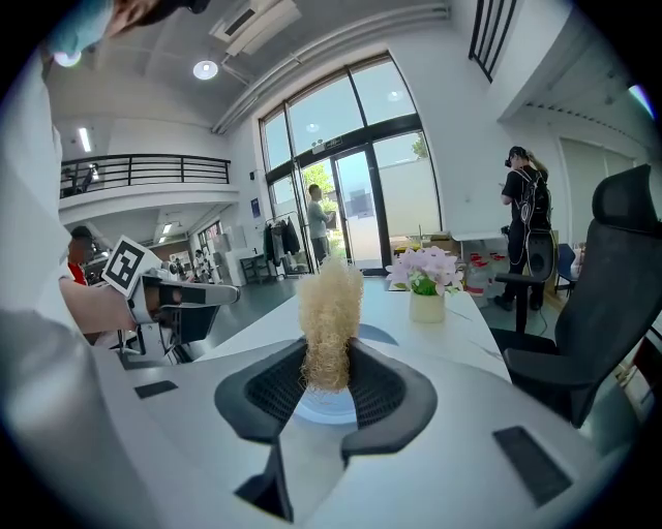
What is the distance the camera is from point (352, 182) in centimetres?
270.5

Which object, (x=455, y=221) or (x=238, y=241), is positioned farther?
(x=238, y=241)

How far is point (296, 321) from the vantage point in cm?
50.2

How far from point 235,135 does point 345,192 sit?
12.737 feet

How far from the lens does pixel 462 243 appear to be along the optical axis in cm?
148.6

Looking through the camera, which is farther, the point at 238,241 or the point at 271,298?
the point at 238,241

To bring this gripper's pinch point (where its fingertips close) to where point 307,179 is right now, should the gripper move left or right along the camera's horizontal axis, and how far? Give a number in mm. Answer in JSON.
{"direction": "left", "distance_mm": 428}

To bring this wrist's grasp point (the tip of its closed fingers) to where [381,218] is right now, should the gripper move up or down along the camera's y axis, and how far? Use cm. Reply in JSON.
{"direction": "up", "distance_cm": 80.0}

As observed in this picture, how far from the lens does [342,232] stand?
3.010 m

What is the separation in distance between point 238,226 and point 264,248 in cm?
146.1

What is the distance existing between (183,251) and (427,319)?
287.90 inches

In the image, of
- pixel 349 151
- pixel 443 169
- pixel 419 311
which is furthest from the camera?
pixel 349 151

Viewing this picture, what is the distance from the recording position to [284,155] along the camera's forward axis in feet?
10.375

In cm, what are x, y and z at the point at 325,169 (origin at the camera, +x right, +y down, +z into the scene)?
(-5.7, -182.4, 284.8)

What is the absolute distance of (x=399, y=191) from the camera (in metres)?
2.353

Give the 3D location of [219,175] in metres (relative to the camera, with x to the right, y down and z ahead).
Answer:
(-3.055, -2.438, 3.549)

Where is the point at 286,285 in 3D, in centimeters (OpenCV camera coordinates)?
(-93.4, 54.0, 336.7)

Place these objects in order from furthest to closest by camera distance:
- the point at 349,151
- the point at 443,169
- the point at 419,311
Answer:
1. the point at 349,151
2. the point at 443,169
3. the point at 419,311

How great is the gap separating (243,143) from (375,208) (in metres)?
3.913

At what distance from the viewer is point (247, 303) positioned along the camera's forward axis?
275.9cm

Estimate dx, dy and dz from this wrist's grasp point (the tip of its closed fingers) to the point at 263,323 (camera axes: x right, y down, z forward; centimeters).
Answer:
(-22.7, 17.3, 41.0)

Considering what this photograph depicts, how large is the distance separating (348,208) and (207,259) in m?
4.625

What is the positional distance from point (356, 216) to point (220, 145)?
461.2 centimetres

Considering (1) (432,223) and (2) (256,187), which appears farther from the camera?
(2) (256,187)

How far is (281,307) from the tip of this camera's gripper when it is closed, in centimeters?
57.0

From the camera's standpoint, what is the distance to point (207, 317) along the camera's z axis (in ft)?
0.630

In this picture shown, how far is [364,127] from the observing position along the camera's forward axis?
224.4 cm
